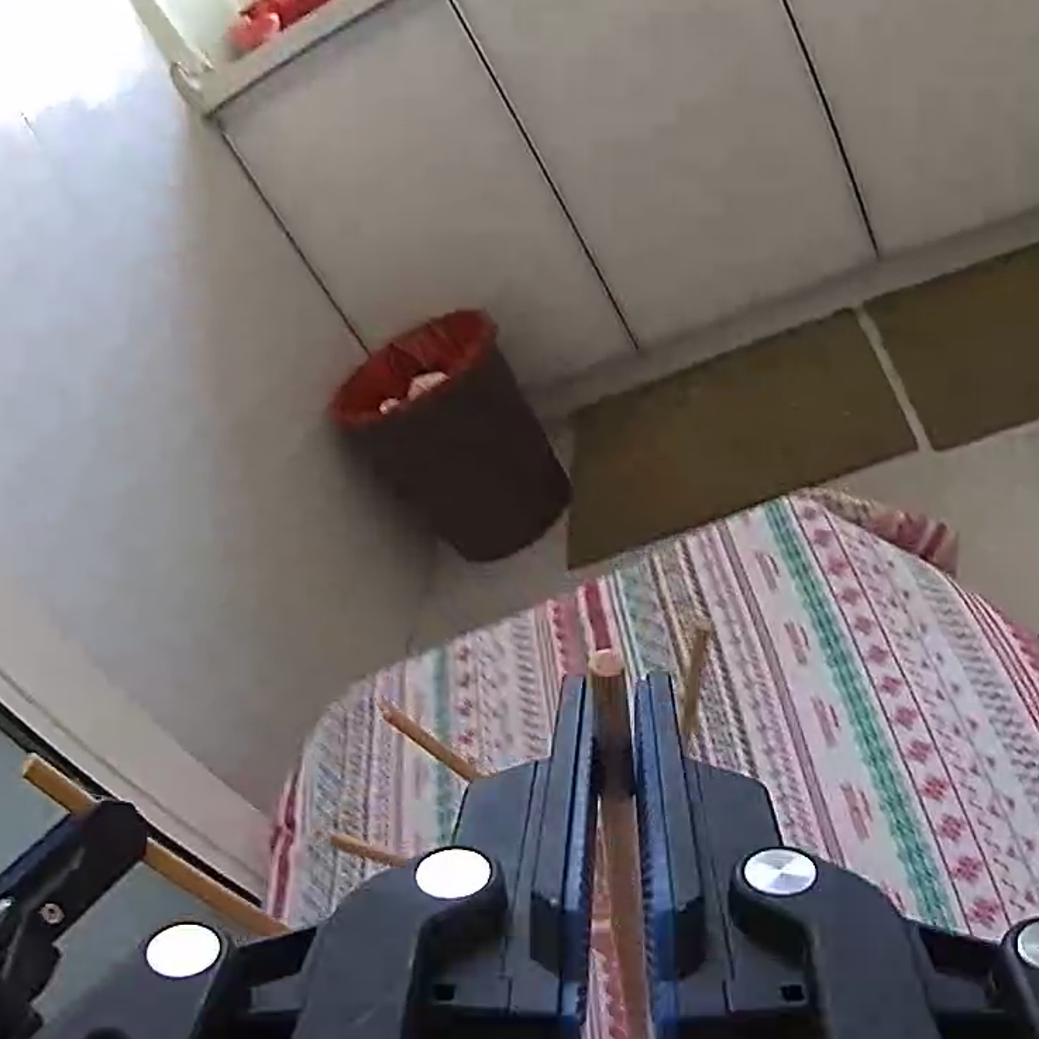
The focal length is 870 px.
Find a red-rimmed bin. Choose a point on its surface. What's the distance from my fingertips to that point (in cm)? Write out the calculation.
Where the fingertips would meet: pixel (625, 729), depth ~ 12.9 cm
Red-rimmed bin: pixel (432, 409), depth ~ 109.3 cm
Ahead = object depth - fingertip depth = 109.3 - 12.9 = 96.4 cm
Right of the fingertips ~ -23.9 cm
Down from the fingertips ~ -14.0 cm
Total distance = sqrt(ahead**2 + right**2 + down**2) = sqrt(96.4**2 + (-23.9)**2 + (-14.0)**2) = 100.3 cm
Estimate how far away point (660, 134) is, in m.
1.134
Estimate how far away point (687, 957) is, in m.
0.070
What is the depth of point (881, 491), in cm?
103.4
